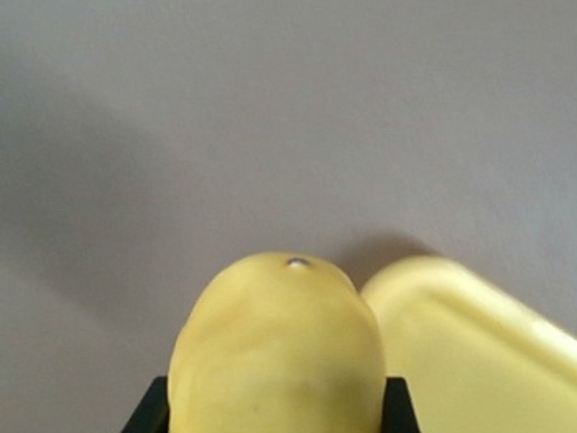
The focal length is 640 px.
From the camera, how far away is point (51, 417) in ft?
1.070

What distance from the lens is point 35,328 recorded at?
31.9 centimetres

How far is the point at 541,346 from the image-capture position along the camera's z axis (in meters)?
0.326

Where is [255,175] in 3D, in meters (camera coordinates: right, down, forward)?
(-0.016, -0.020, 0.311)

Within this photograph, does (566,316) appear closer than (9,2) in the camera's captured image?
No

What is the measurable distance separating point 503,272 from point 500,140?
0.222ft

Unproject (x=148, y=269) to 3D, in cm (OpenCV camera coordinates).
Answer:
(-6.8, 2.6, 31.6)

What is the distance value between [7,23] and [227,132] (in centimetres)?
11.2

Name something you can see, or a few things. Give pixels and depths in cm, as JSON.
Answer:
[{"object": "potato", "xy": [278, 430], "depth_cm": 13.3}]

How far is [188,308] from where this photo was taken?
321 millimetres

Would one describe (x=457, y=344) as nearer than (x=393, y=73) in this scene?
No

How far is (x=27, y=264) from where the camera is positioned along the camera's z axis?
12.36 inches

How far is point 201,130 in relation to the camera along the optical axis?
1.007ft

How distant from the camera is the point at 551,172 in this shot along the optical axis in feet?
1.037

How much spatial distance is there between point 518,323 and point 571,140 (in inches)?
3.82

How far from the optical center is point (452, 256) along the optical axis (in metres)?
0.321

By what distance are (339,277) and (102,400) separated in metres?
0.215

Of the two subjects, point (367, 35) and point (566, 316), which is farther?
point (566, 316)
